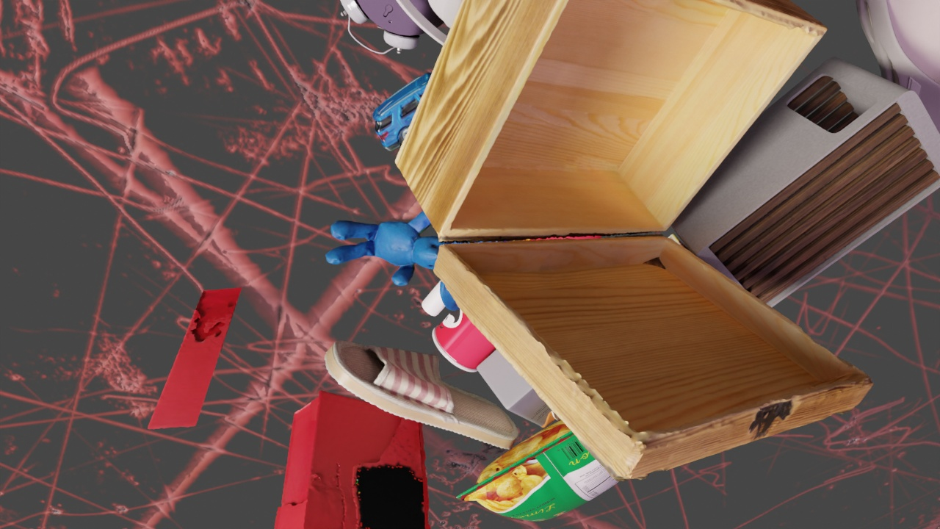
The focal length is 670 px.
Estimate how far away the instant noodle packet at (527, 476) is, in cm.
80.6
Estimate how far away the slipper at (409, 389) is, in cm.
77.5
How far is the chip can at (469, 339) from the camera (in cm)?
73.0
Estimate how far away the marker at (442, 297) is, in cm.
73.9
